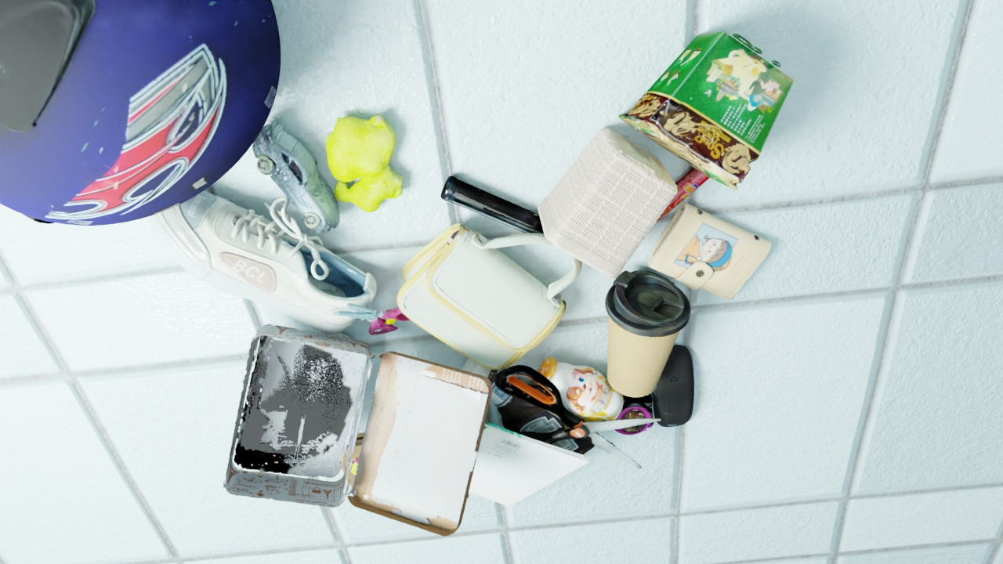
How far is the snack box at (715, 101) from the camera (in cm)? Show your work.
Endpoints: (651, 85), (759, 156)
True span: about 11.8 cm
Span in the image = sqrt((759 - 651)^2 + (156 - 85)^2) = 129 px
Focal length: about 720 px
Depth = focal length * true span / span in the image = 720 * 11.8 / 129 = 65.9 cm
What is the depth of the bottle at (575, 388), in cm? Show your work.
Endpoints: (552, 357), (608, 419)
True span: about 10.2 cm
Span in the image = sqrt((608 - 552)^2 + (419 - 357)^2) = 84 px
Depth = focal length * true span / span in the image = 720 * 10.2 / 84 = 87.4 cm
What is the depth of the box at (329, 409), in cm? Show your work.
Endpoints: (239, 406), (478, 452)
True span: about 26.4 cm
Span in the image = sqrt((478 - 239)^2 + (452 - 406)^2) = 243 px
Depth = focal length * true span / span in the image = 720 * 26.4 / 243 = 78.2 cm
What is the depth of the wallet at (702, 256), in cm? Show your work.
Endpoints: (663, 232), (753, 274)
True span: about 10.9 cm
Span in the image = sqrt((753 - 663)^2 + (274 - 232)^2) = 99 px
Depth = focal length * true span / span in the image = 720 * 10.9 / 99 = 79.3 cm
